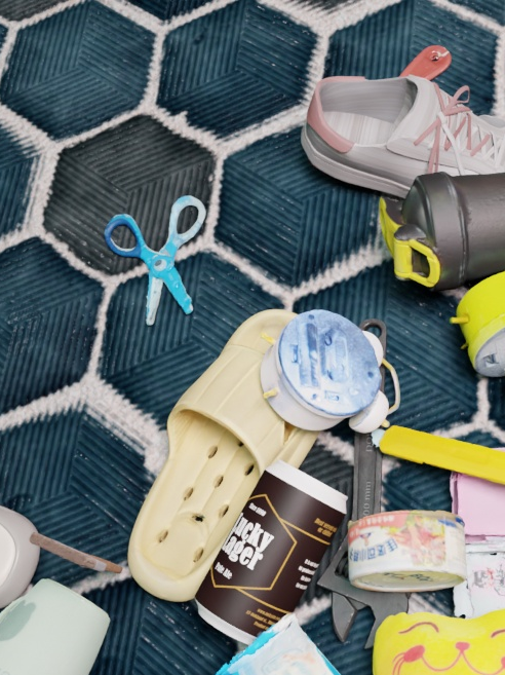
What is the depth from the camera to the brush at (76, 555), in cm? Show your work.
Edges: (30, 537), (120, 572)
Actual size across the view: about 7.3 cm
Apparent size = sqrt((120 - 30)^2 + (572 - 537)^2) = 97 px
Focal length: about 940 px
Distance from the camera = focal length * actual size / apparent size = 940 * 7.3 / 97 = 70.7 cm
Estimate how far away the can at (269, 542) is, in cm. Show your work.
Edges: (314, 477), (226, 635)
Actual size across the view: about 13.7 cm
Apparent size = sqrt((314 - 226)^2 + (635 - 477)^2) = 181 px
Distance from the camera = focal length * actual size / apparent size = 940 * 13.7 / 181 = 71.1 cm
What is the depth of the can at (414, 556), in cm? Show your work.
Edges: (347, 551), (466, 551)
Actual size across the view: about 8.5 cm
Apparent size = 466 - 347 = 119 px
Distance from the camera = focal length * actual size / apparent size = 940 * 8.5 / 119 = 67.1 cm
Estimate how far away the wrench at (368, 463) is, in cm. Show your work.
Edges: (360, 324), (385, 617)
Actual size across the view: about 23.7 cm
Apparent size = sqrt((385 - 360)^2 + (617 - 324)^2) = 294 px
Distance from the camera = focal length * actual size / apparent size = 940 * 23.7 / 294 = 75.8 cm
